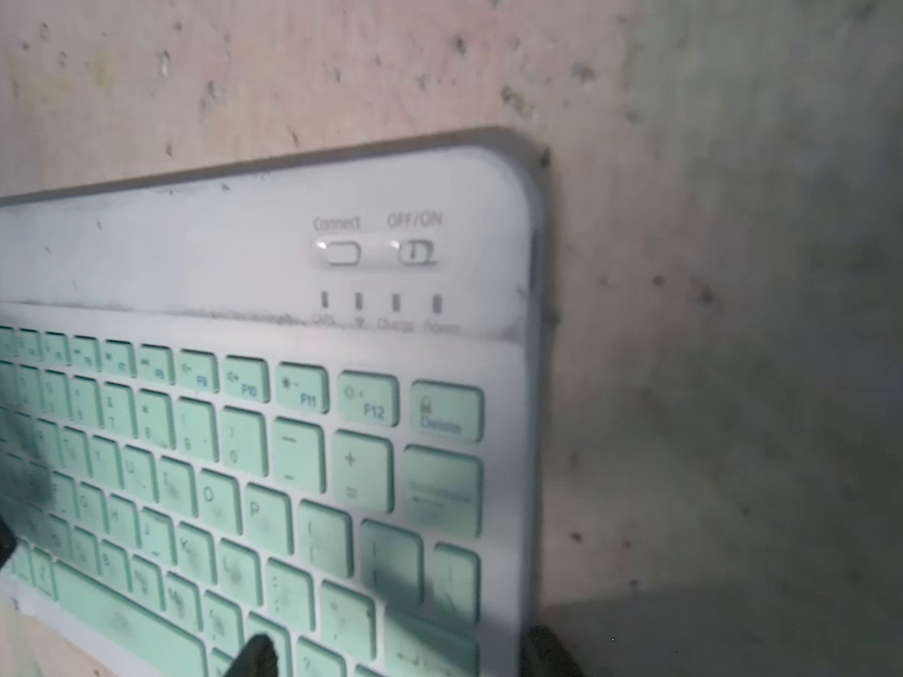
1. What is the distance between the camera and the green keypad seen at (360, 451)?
About 10.0 cm
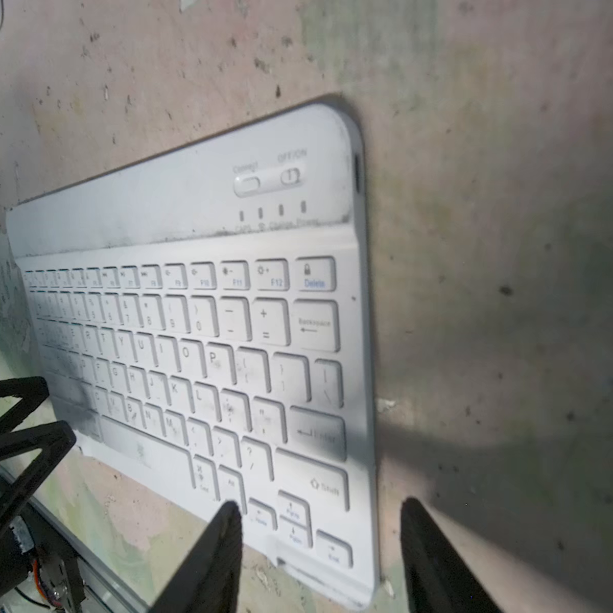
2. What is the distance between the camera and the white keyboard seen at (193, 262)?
About 12.8 cm
